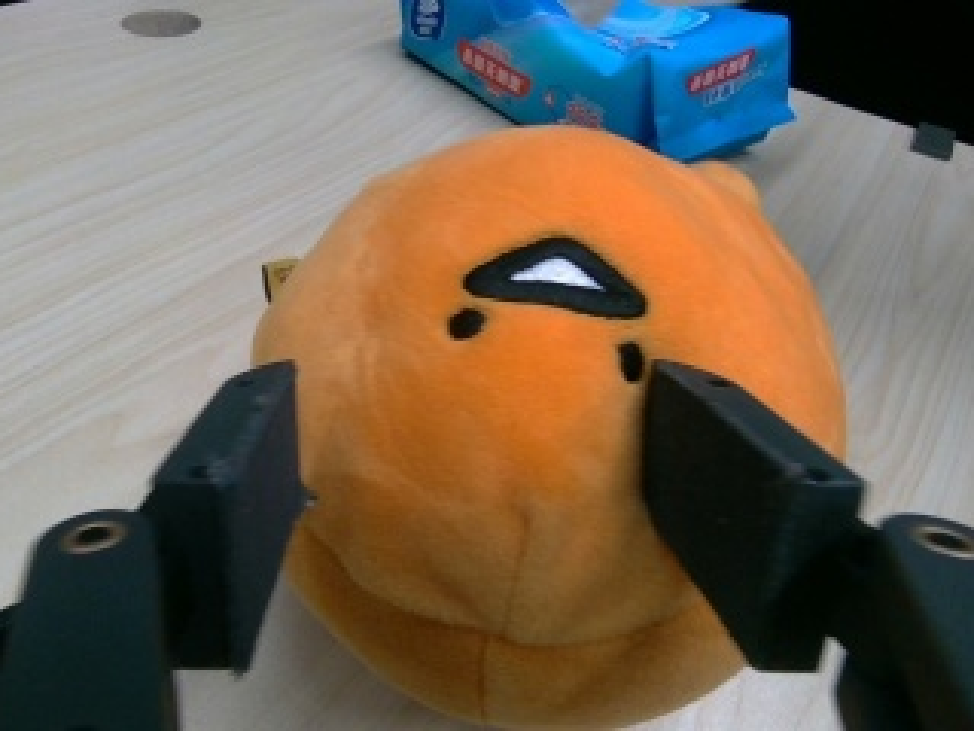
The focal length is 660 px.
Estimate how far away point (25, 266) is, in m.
0.248
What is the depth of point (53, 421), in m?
0.198
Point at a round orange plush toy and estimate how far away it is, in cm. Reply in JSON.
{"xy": [549, 260], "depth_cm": 9.7}
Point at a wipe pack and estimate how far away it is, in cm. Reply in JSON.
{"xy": [671, 77], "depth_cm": 29.5}
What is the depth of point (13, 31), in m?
0.397
